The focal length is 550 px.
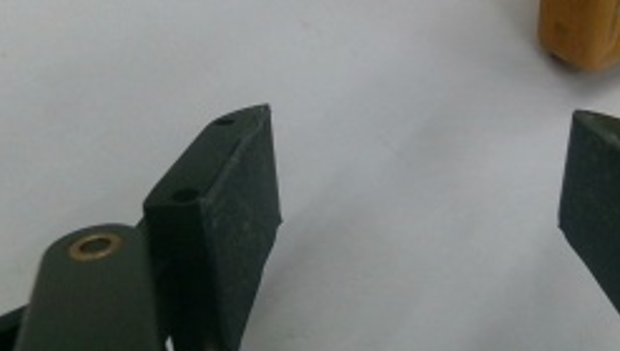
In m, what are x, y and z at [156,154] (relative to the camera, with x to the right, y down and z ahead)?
(-0.036, -0.005, 0.138)

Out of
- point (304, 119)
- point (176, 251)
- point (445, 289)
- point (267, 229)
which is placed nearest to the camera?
point (176, 251)

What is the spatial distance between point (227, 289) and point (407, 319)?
0.06m

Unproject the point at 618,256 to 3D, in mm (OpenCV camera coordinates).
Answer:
(47, 12, 77)

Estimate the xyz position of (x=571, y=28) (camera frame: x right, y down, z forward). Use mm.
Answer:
(72, -40, 140)

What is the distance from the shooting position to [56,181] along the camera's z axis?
0.437ft

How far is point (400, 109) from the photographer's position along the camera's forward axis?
0.482ft

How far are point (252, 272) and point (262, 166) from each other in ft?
0.06

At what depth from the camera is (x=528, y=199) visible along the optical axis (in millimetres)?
135

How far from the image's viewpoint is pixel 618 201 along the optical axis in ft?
0.25

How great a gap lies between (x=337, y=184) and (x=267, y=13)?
0.06 metres

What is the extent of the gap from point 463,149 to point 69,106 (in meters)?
0.10

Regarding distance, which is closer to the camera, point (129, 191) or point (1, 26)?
point (129, 191)

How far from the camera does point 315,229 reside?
129 mm

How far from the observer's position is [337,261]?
0.411 ft

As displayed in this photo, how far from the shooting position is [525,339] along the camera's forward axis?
0.386 ft

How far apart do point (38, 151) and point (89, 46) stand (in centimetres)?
3.3

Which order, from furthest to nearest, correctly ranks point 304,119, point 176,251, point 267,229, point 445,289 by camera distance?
point 304,119
point 445,289
point 267,229
point 176,251

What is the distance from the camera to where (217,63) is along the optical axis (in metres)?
0.15

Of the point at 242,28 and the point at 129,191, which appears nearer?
the point at 129,191

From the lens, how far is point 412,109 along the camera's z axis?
14.7 centimetres
